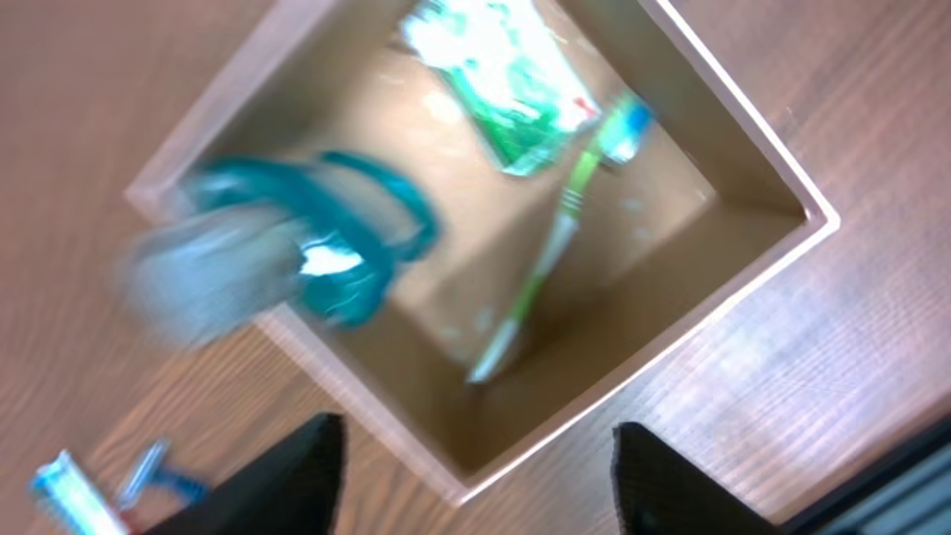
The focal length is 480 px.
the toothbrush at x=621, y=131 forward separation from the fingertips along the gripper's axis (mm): 199
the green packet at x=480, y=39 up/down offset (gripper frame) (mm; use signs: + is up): 70
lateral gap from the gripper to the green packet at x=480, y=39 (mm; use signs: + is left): -2
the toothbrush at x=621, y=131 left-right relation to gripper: right
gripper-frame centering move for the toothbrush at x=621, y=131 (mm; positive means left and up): [-79, 24]
